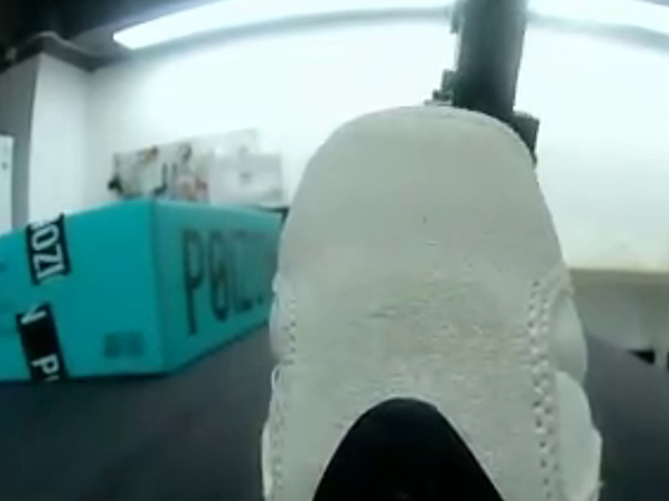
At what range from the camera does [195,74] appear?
341.9 cm

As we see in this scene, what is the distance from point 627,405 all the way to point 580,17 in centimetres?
352.2

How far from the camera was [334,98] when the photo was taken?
3210mm

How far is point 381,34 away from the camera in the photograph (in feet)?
10.454

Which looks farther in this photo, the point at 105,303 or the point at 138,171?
the point at 138,171

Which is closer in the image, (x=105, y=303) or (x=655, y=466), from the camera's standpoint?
(x=655, y=466)

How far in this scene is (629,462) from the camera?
183 mm

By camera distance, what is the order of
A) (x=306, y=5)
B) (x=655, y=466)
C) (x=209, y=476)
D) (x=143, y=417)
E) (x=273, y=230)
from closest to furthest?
(x=655, y=466) → (x=209, y=476) → (x=143, y=417) → (x=273, y=230) → (x=306, y=5)

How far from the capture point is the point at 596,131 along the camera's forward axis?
9.470 ft

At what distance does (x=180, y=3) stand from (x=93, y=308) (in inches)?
120.44

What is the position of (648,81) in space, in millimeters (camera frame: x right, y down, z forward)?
(2022, -1315, 2834)

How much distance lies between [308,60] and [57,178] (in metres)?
1.935

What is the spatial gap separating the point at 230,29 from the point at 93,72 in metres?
1.212

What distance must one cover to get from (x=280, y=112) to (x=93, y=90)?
1679 mm

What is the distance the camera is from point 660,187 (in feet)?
9.137

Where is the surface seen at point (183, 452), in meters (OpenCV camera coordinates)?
(-0.085, 0.101, 0.243)

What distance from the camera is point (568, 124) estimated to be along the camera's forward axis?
2923 millimetres

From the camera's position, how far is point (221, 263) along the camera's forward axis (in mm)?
558

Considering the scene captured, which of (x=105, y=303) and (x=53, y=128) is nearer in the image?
(x=105, y=303)

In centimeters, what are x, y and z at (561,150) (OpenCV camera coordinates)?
(138.5, -70.3, 292.3)

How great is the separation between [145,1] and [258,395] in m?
3.394

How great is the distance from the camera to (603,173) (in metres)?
2.863

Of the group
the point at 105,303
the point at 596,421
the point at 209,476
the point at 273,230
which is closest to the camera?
the point at 209,476
